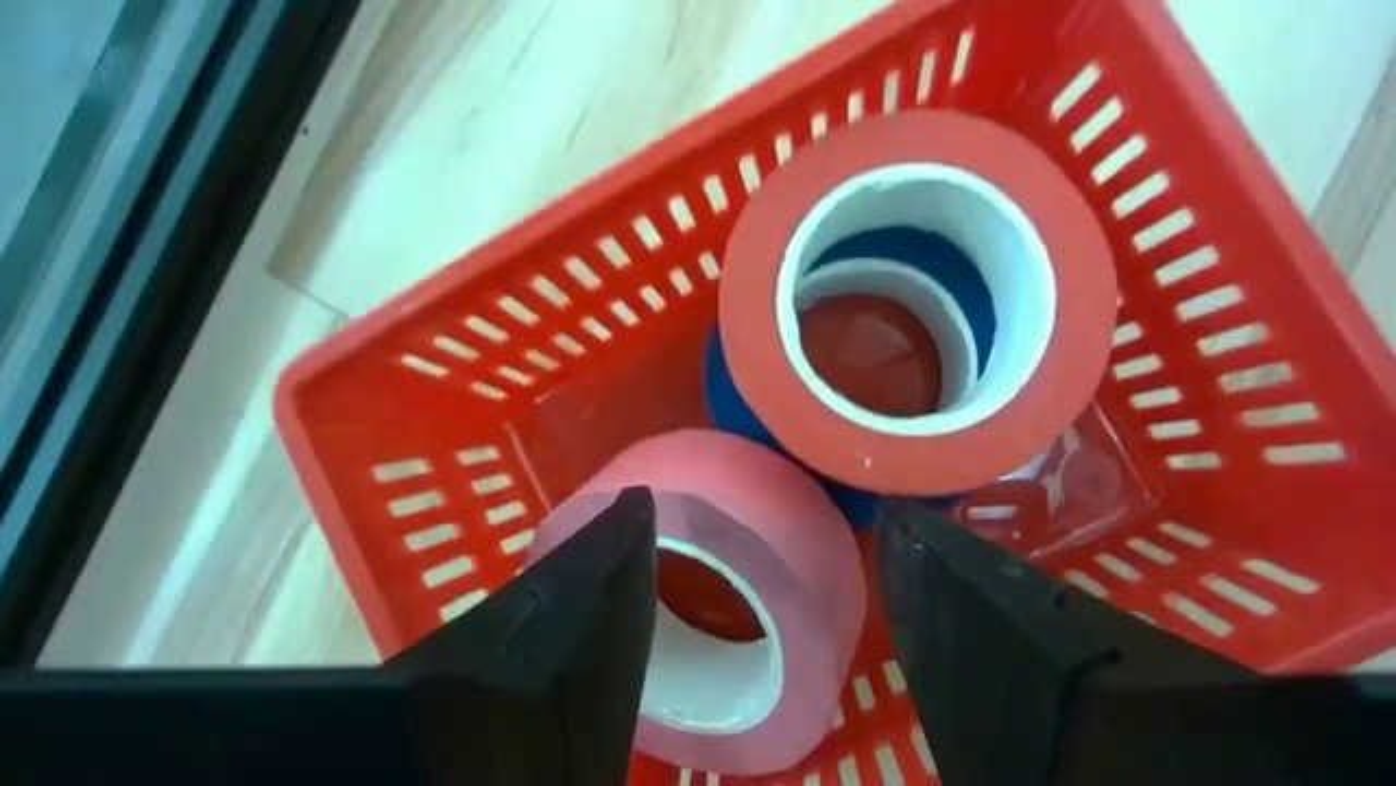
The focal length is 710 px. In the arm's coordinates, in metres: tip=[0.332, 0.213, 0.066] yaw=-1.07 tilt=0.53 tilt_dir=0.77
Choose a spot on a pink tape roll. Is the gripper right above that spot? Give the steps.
Pink tape roll: at (731, 481)
Going straight down, the gripper lands at: (770, 522)
Gap right in the picture ≈ -0.006 m
Gap up in the picture ≈ 0.007 m
Picture right, in the arm's axes = (cos(yaw), sin(yaw)) = (cos(-1.07), sin(-1.07)) = (0.480, -0.877)
Picture up, in the arm's axes = (-sin(yaw), cos(yaw)) = (0.877, 0.480)
Move = gap right × picture right + gap up × picture up = -0.006 × (0.480, -0.877) + 0.007 × (0.877, 0.480) = (0.003, 0.009) m
Target = tip + move = (0.332, 0.213) + (0.003, 0.009) = (0.335, 0.222) m
Length of the move = √(0.003² + 0.009²) = 0.009 m
Lined up (within 0.02 m)? 0.009 < 0.02, so yes
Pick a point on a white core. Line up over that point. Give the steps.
White core: at (1019, 284)
Going straight down, the gripper lands at: (770, 522)
Gap right in the picture ≈ 0.043 m
Gap up in the picture ≈ 0.039 m
Picture right, in the arm's axes = (cos(yaw), sin(yaw)) = (cos(-1.07), sin(-1.07)) = (0.480, -0.877)
Picture up, in the arm's axes = (-sin(yaw), cos(yaw)) = (0.877, 0.480)
Move = gap right × picture right + gap up × picture up = 0.043 × (0.480, -0.877) + 0.039 × (0.877, 0.480) = (0.055, -0.019) m
Target = tip + move = (0.332, 0.213) + (0.055, -0.019) = (0.387, 0.194) m
Length of the move = √(0.055² + (-0.019)²) = 0.058 m
Lined up already (within 0.02 m)? 0.058 ≥ 0.02, so no
